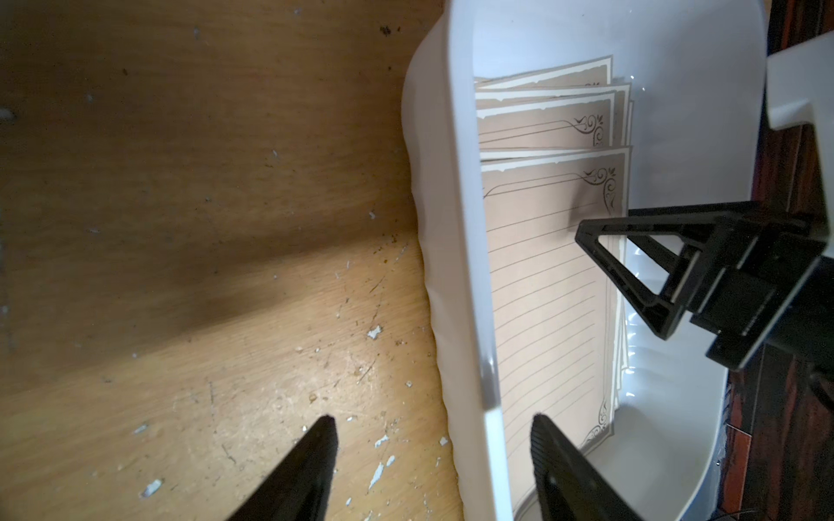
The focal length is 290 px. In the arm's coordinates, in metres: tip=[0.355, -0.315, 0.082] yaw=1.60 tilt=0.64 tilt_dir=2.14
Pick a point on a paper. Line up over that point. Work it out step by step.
Paper: at (554, 295)
Going straight down, the gripper lands at: (359, 352)
Error right in the picture ≈ 0.144 m
Error up in the picture ≈ 0.010 m
Picture right, in the arm's axes = (cos(yaw), sin(yaw)) = (cos(1.60), sin(1.60)) = (-0.029, 1.000)
Picture up, in the arm's axes = (-sin(yaw), cos(yaw)) = (-1.000, -0.029)
Move = error right · picture right + error up · picture up = 0.144 · (-0.029, 1.000) + 0.010 · (-1.000, -0.029) = (-0.014, 0.144) m
Goal = tip + move = (0.355, -0.315) + (-0.014, 0.144) = (0.341, -0.171) m
Length of the move = √((-0.014)² + 0.144²) = 0.145 m
Lined up already (within 0.02 m)? 0.145 ≥ 0.02, so no
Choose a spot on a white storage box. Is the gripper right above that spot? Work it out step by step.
White storage box: at (687, 49)
Going straight down, the gripper lands at: (359, 352)
Error right in the picture ≈ 0.195 m
Error up in the picture ≈ 0.159 m
Picture right, in the arm's axes = (cos(yaw), sin(yaw)) = (cos(1.60), sin(1.60)) = (-0.029, 1.000)
Picture up, in the arm's axes = (-sin(yaw), cos(yaw)) = (-1.000, -0.029)
Move = error right · picture right + error up · picture up = 0.195 · (-0.029, 1.000) + 0.159 · (-1.000, -0.029) = (-0.165, 0.190) m
Goal = tip + move = (0.355, -0.315) + (-0.165, 0.190) = (0.190, -0.125) m
Length of the move = √((-0.165)² + 0.190²) = 0.252 m
Lined up (within 0.02 m)? 0.252 ≥ 0.02, so no
